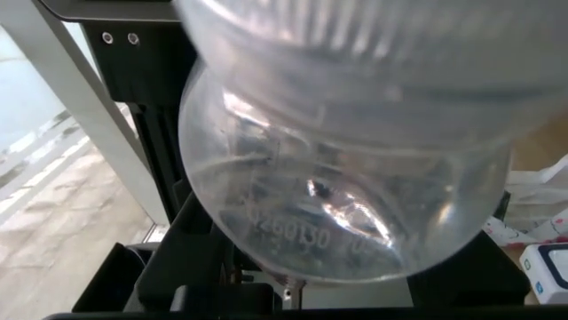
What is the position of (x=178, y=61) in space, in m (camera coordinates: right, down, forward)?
(-0.081, -0.076, 0.225)

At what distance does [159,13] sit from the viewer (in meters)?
0.20

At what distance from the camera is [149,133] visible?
27.3 centimetres

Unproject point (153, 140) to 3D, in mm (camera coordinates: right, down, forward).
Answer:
(-123, -19, 277)

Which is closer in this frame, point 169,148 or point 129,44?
point 129,44

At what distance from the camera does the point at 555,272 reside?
49.1 centimetres

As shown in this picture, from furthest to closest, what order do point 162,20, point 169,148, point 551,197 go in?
point 551,197 > point 169,148 > point 162,20

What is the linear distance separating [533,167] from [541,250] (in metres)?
0.35

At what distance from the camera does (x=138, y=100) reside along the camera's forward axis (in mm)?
242

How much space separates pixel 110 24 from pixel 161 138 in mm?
104

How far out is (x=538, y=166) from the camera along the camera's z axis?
769 millimetres

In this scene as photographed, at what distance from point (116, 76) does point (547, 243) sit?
2.397 ft

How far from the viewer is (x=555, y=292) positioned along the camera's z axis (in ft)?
1.53

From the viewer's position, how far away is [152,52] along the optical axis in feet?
0.71

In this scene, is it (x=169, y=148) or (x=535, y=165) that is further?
(x=535, y=165)

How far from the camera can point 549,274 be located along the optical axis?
1.609 feet

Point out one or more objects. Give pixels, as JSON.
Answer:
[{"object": "clear plastic bottle", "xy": [345, 178]}]

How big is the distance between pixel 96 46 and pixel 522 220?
83.3 cm
